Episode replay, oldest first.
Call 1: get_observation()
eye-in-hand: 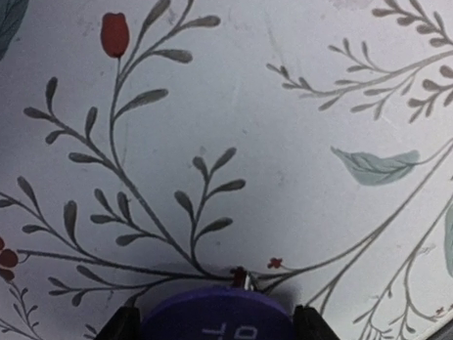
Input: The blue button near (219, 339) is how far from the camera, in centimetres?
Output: about 8.5 cm
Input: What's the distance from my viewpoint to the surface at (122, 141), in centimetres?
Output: about 8.2 cm
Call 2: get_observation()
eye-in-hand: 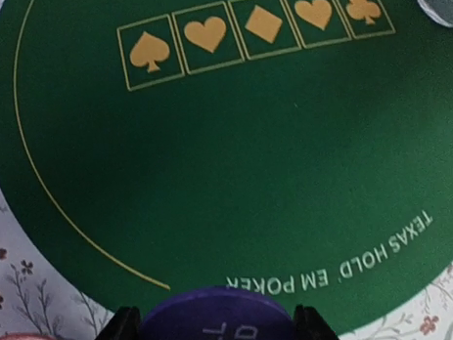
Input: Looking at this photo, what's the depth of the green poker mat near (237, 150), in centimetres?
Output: about 22.7 cm
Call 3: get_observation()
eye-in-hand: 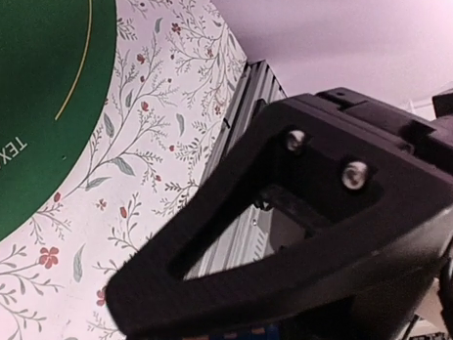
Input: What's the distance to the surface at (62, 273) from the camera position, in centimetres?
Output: about 23.2 cm
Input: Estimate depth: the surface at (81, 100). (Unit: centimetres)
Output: about 27.4 cm
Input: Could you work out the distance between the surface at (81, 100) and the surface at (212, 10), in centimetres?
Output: about 33.2 cm
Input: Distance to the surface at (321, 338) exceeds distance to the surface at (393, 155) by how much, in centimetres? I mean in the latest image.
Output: about 4.0 cm
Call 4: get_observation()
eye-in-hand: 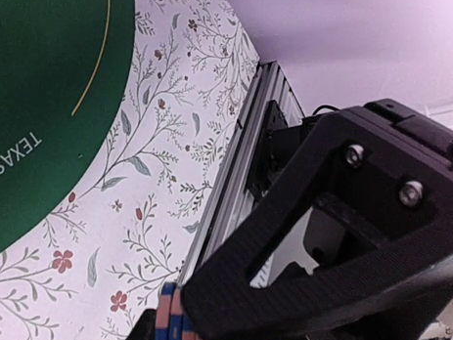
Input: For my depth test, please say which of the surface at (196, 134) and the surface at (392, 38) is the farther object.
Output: the surface at (392, 38)
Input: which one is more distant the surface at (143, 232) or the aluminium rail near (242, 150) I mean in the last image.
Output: the aluminium rail near (242, 150)
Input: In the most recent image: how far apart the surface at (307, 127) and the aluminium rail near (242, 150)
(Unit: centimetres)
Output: about 9.9 cm
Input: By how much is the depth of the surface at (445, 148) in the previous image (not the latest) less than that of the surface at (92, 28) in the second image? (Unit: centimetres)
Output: 15.7 cm
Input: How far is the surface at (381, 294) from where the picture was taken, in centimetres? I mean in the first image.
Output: about 10.3 cm
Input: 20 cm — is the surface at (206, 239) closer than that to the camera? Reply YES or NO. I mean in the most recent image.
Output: NO
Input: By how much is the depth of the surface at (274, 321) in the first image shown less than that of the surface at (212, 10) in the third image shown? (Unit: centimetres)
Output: 42.7 cm
